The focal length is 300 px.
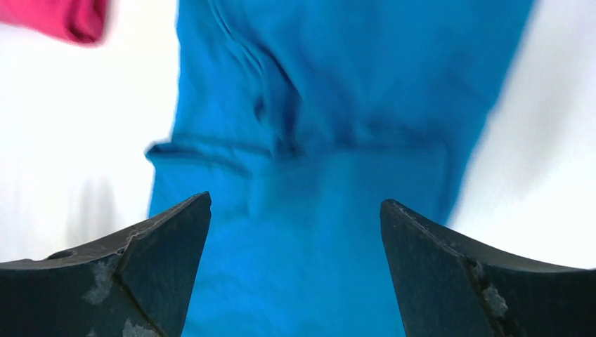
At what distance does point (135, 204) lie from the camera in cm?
29.8

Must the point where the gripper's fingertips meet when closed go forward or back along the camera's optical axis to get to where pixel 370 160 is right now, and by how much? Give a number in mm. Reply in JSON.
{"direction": "forward", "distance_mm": 40}

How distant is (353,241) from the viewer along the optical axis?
20.1 centimetres

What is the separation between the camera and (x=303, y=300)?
0.720ft

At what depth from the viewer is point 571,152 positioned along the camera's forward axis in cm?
15.6

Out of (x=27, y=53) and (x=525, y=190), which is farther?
(x=27, y=53)

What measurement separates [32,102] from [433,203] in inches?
17.26

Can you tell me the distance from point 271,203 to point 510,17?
0.585ft

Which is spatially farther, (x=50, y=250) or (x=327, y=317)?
(x=50, y=250)

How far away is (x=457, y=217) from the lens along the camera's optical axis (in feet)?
0.597

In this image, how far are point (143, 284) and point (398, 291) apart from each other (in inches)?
3.67

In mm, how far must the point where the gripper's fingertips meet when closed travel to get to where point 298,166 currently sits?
62

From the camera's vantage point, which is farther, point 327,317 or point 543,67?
point 327,317

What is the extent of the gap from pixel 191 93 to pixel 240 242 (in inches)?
4.93

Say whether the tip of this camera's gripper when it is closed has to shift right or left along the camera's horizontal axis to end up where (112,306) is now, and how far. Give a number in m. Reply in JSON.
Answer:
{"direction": "left", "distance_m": 0.042}

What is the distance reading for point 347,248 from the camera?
203mm

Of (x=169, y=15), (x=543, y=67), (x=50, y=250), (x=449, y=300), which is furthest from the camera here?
(x=50, y=250)

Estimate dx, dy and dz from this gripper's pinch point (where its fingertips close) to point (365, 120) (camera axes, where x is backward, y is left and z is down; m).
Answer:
(-0.041, -0.044, -0.048)

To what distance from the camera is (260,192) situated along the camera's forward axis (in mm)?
221

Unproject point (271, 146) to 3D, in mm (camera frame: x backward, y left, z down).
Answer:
(-210, 19, -16)

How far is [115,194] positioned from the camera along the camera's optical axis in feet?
1.015

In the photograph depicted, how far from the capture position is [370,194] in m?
0.192

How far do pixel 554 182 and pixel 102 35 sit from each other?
375mm

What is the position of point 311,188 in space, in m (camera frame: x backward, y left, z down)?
(-0.206, -0.008, 0.013)

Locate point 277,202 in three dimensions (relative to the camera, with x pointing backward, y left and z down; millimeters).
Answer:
(-218, 16, 24)

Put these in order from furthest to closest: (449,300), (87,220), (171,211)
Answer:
(87,220)
(171,211)
(449,300)

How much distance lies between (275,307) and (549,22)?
0.244 m
